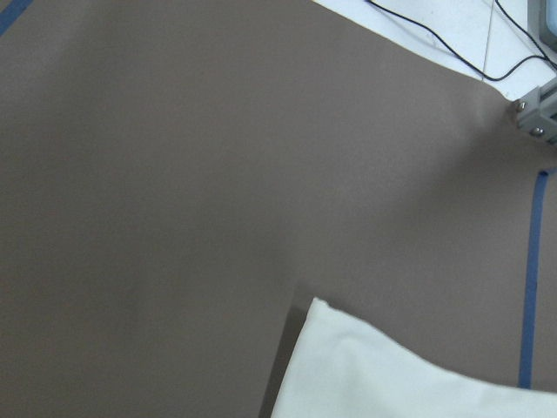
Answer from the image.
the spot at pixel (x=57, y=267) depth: 22.9 cm
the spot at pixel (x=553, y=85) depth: 35.1 cm
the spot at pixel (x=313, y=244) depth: 27.8 cm
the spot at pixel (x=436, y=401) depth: 26.9 cm
